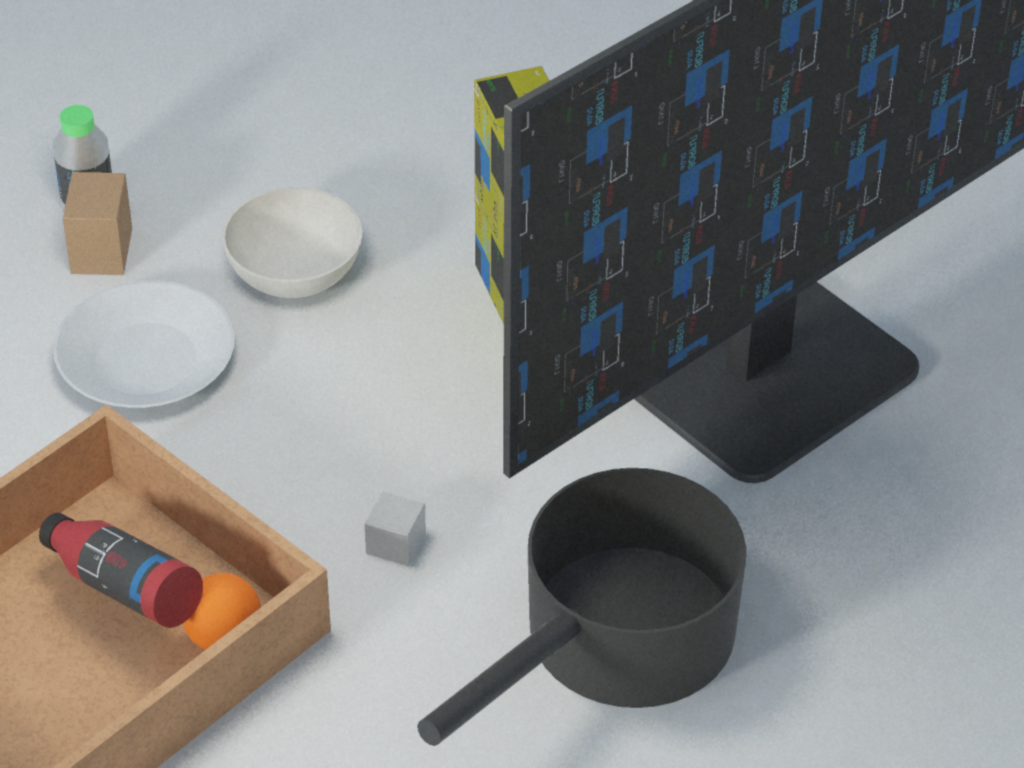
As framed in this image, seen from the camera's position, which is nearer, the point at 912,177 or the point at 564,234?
the point at 564,234

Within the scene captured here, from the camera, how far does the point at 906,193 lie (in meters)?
2.395

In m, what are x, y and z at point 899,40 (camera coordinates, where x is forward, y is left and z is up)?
(2.245, -0.312, 0.276)

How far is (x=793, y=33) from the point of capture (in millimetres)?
2132

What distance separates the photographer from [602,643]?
6.957 ft

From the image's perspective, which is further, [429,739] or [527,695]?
[527,695]

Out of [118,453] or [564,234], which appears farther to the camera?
[118,453]

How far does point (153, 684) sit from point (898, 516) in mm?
628

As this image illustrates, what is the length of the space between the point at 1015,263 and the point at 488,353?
1.612ft

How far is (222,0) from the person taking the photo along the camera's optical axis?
279.3cm

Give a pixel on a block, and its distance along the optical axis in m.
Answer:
[395,528], 2.252 m

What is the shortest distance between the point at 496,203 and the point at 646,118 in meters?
0.352

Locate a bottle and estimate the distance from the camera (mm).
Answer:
(125,568), 2151 mm

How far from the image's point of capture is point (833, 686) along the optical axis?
2189 millimetres

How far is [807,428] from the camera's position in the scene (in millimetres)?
2370

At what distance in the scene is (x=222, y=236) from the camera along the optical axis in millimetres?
2479

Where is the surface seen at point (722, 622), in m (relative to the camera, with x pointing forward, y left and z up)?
(2.143, -0.162, -0.183)

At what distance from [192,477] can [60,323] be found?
0.983 ft

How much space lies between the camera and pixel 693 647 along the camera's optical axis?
2135mm
